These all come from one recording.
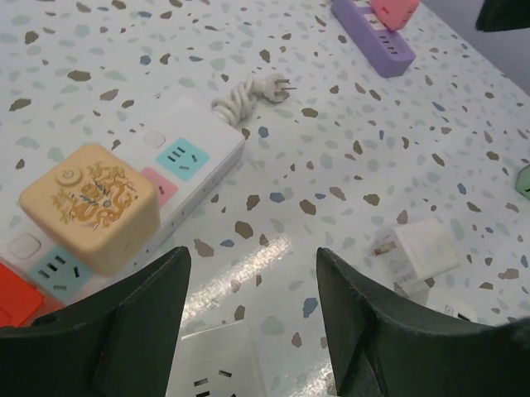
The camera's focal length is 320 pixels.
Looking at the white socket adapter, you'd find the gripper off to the left in this shot.
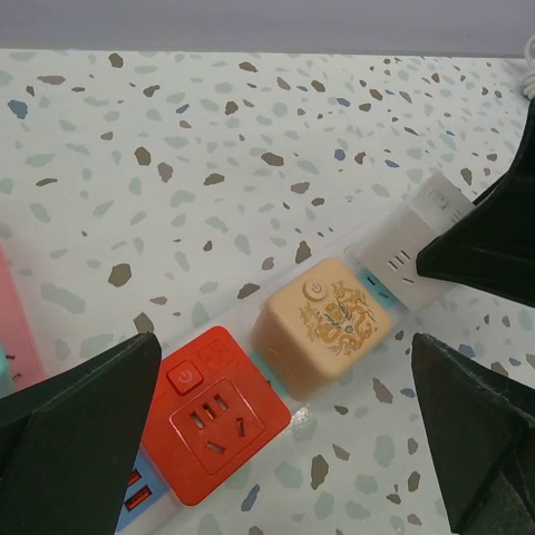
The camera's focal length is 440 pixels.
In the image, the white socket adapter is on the right.
